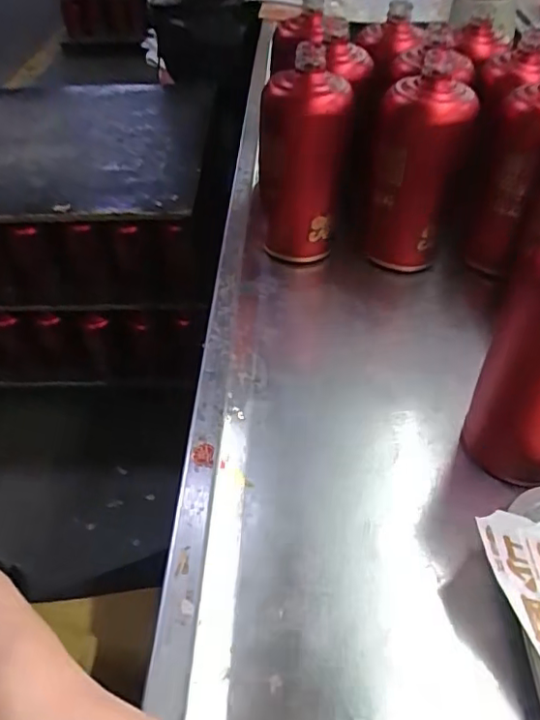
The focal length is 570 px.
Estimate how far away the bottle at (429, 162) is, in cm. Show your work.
Opposite edges: (446, 57), (380, 266)
Actual span ≈ 20.6 cm
Span in the image = √((446 - 380)² + (266 - 57)²) = 219 px
Distance = focal length · actual span / span in the image = 570 · 20.6 / 219 = 53.6 cm
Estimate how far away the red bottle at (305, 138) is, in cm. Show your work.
Opposite edges: (316, 45), (286, 261)
Actual span ≈ 21.1 cm
Span in the image = √((316 - 286)² + (261 - 45)²) = 218 px
Distance = focal length · actual span / span in the image = 570 · 21.1 / 218 = 55.2 cm
